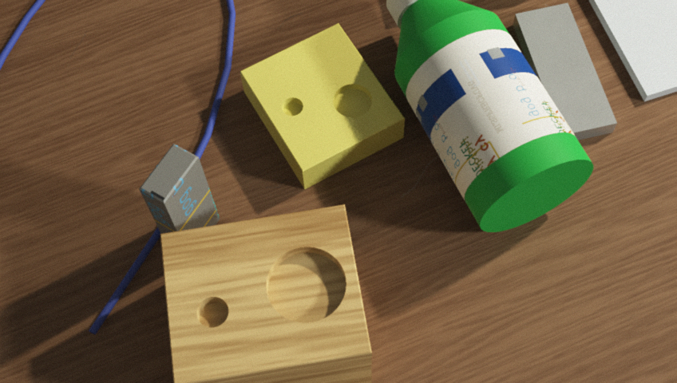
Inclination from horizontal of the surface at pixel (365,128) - 0°
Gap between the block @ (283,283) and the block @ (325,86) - 3.5 cm
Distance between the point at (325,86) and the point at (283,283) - 11.6 cm
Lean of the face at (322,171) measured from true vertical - 0°
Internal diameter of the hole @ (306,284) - 3.3 cm
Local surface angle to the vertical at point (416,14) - 45°
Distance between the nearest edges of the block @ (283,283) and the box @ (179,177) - 0.7 cm
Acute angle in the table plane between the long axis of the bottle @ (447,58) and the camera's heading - 21°
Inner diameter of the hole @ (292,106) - 1.0 cm
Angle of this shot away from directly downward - 25°
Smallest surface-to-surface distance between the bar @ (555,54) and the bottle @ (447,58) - 1.1 cm
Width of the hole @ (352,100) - 1.9 cm
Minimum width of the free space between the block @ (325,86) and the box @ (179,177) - 4.4 cm
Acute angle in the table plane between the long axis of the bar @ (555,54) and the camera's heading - 10°
